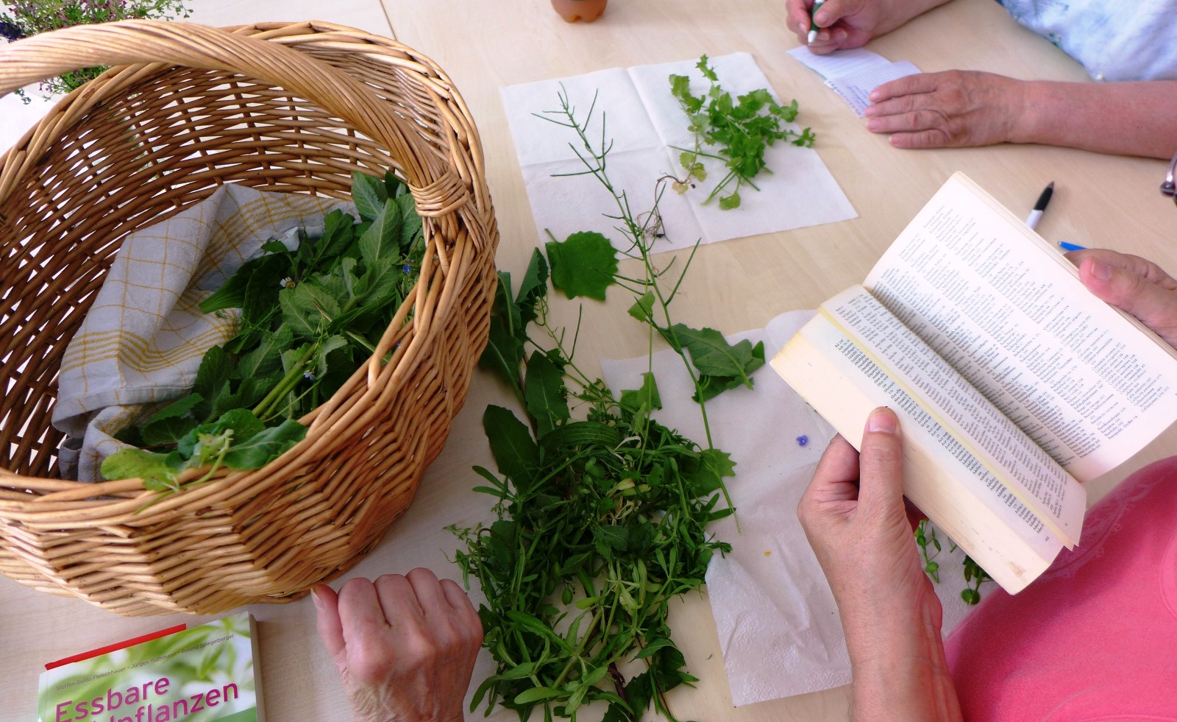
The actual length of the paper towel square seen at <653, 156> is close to 302 millimetres.
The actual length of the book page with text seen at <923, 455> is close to 180 millimetres.
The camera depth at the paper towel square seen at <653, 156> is 755 millimetres.
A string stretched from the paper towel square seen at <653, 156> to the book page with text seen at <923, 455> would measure 389 millimetres.
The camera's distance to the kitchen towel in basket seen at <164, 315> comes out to 567 millimetres.
